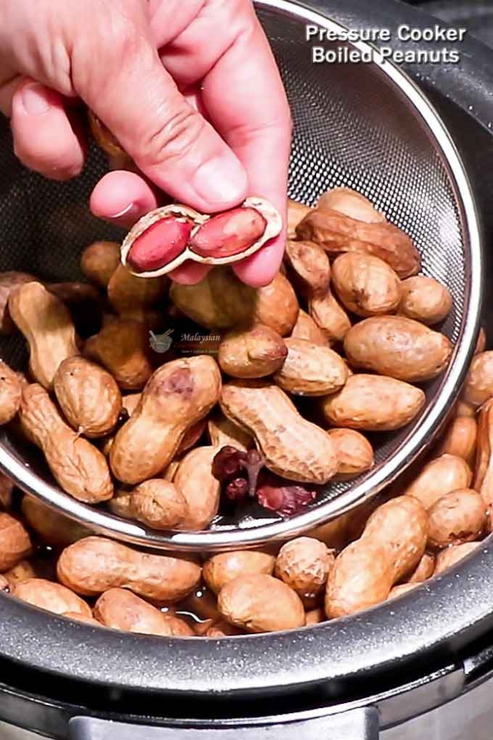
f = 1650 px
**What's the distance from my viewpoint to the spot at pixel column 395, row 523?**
47.1 centimetres

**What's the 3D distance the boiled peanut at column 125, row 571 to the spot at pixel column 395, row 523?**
7.8 centimetres

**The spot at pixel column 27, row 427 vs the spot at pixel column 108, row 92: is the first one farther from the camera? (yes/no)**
yes

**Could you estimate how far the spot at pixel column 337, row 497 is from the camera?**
49.6 centimetres

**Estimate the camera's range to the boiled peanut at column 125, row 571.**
47.0 centimetres

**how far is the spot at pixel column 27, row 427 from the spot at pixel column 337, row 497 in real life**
9.5 centimetres

